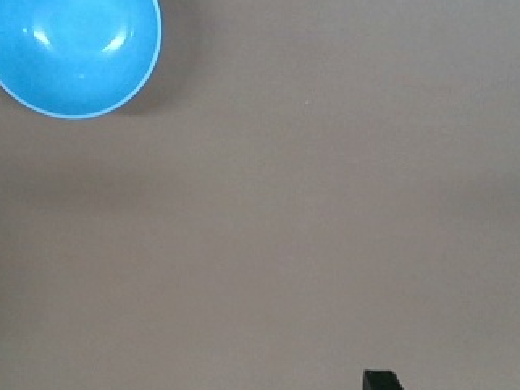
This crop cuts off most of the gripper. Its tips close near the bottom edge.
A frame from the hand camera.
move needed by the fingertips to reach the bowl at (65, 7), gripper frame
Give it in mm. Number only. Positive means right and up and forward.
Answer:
-111, 143, 339
